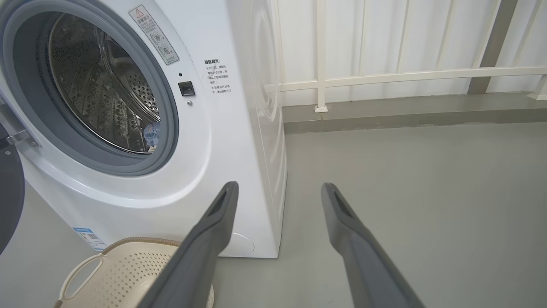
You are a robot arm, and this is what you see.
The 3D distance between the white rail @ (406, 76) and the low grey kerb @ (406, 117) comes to 19.8 centimetres.
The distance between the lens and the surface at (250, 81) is 32.4 centimetres.
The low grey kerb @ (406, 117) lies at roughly 97.4 centimetres from the camera.
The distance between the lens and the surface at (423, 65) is 97.9 centimetres.
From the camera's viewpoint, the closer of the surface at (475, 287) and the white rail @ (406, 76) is the surface at (475, 287).
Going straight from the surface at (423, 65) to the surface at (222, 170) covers 110.1 centimetres.
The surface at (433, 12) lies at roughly 85.6 centimetres from the camera.
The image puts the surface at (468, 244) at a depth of 49.9 centimetres.
